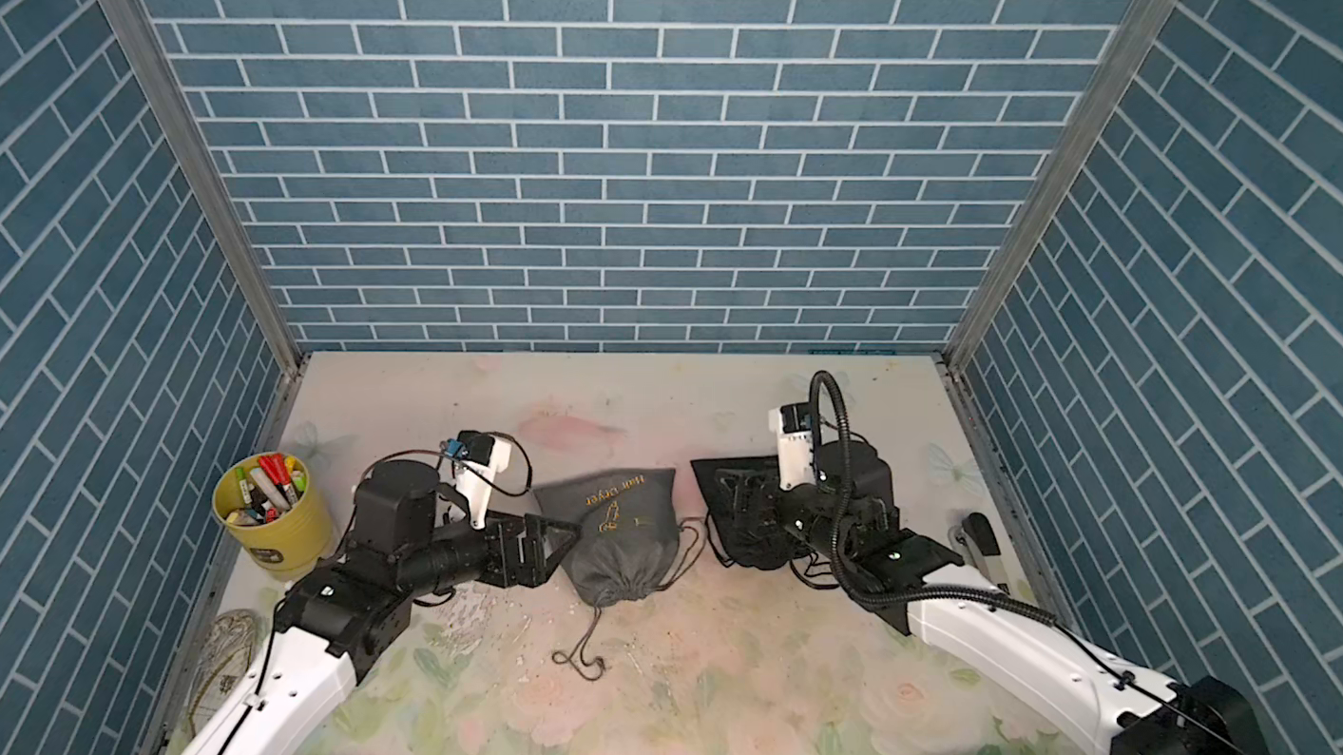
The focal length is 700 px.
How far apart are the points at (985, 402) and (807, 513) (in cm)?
68.5
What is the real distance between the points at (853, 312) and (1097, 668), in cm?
81.2
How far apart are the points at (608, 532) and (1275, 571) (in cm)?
69.7
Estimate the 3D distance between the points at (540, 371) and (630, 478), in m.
0.32
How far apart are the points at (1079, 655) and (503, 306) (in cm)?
93.4
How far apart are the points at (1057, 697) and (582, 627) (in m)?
0.56
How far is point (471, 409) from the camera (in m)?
1.17
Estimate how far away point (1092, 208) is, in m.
0.95
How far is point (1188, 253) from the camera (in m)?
0.79
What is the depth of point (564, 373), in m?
1.23
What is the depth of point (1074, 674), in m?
0.48
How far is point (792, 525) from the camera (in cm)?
73.6
